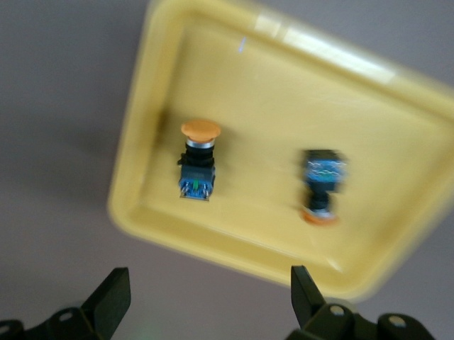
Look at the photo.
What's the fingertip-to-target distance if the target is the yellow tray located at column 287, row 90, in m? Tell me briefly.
0.185 metres away.
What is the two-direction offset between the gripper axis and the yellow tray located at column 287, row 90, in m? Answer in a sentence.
The gripper should go 0.069 metres to the right and 0.126 metres up.
